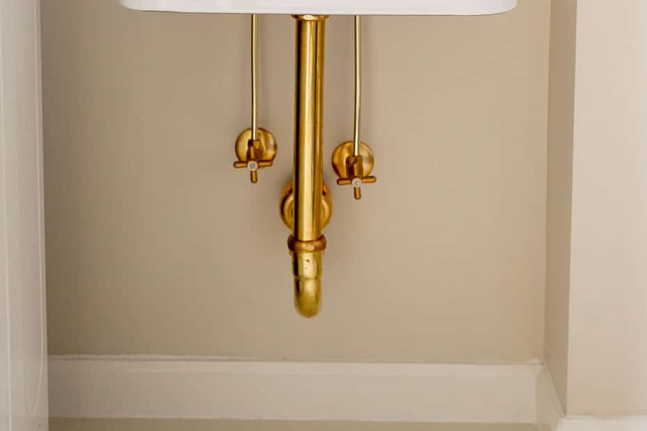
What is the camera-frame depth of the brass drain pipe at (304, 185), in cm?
172.9
